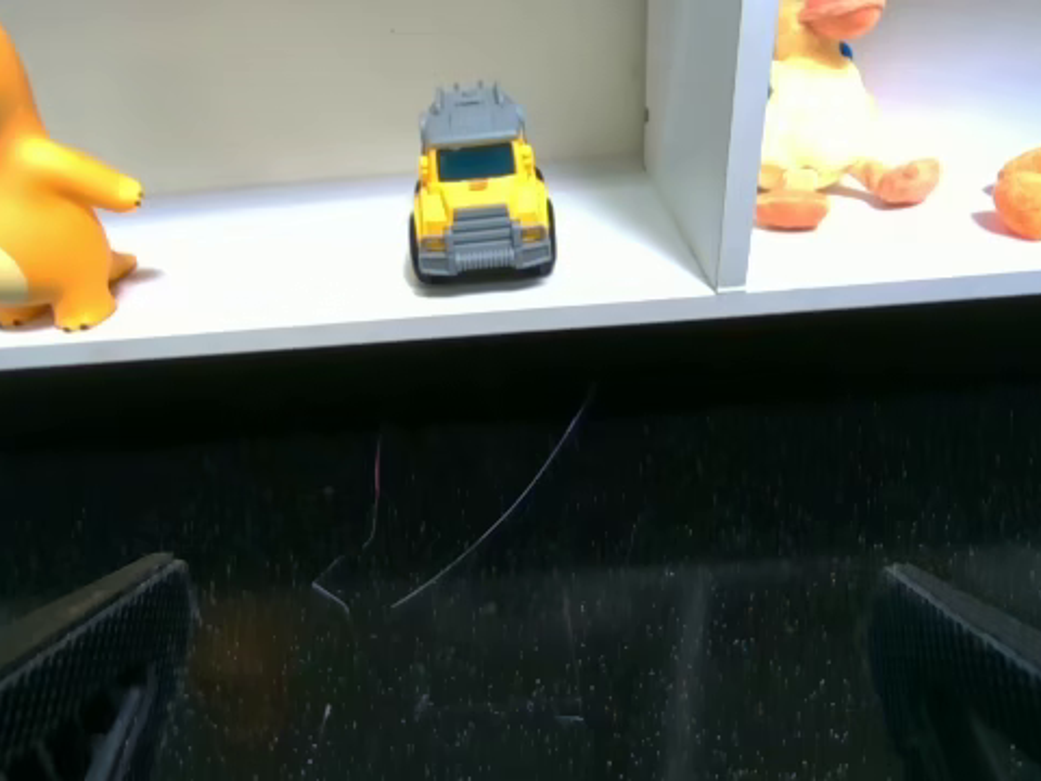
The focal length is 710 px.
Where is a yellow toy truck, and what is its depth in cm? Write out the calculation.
Position in the image: (482, 194)
Opposite edges: (414, 187), (542, 178)
Size in the image = sqrt((542 - 414)**2 + (187 - 178)**2) = 128 px
Actual size ~ 5.1 cm
Distance from the camera = focal length * actual size / size in the image = 710 * 5.1 / 128 = 28.3 cm
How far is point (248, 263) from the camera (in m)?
0.359
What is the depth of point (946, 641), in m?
0.078
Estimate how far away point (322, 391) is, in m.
0.433
